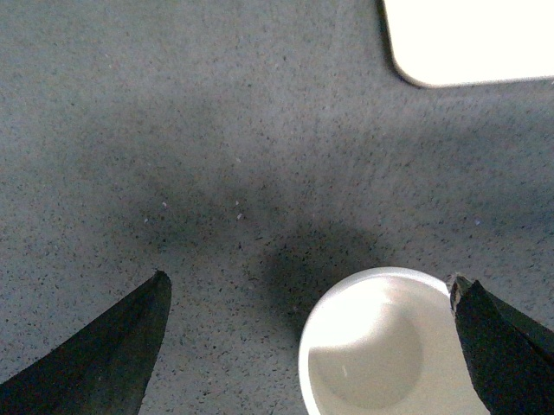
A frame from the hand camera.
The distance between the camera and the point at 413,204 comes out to 10.3 inches.
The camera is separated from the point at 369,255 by 9.9 inches.
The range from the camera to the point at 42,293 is 10.2 inches.
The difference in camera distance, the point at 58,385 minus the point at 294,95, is -9.6 inches.
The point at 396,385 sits 8.7 inches from the camera.
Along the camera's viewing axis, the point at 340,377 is 8.9 inches out.
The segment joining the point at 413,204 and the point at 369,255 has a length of 2.1 inches.
